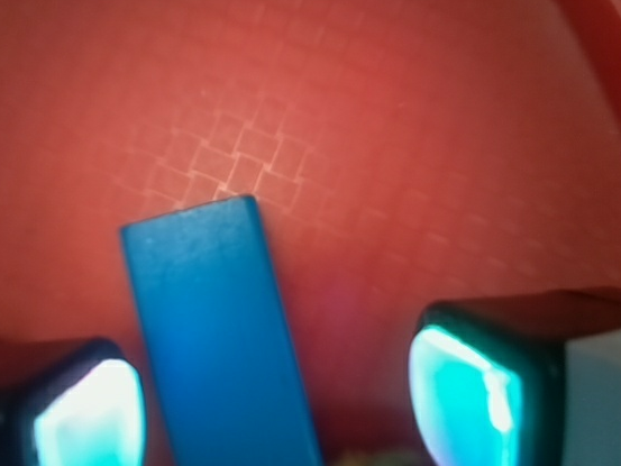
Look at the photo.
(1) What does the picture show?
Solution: A blue rectangular block lies on a red textured surface, with shiny cyan-lit gripper fingertips at the lower left and right.
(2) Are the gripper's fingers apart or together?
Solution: Apart
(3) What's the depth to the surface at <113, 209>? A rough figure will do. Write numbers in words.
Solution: Eight centimetres.
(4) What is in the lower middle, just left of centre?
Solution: It is a blue rectangular block with a flat face.
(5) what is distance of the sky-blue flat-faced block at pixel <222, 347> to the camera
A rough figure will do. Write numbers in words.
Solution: Seven centimetres.
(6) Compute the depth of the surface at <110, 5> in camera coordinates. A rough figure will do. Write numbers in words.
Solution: Nine centimetres.
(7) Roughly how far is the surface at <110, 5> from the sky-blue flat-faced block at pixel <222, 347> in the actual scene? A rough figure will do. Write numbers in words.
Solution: Nine centimetres.
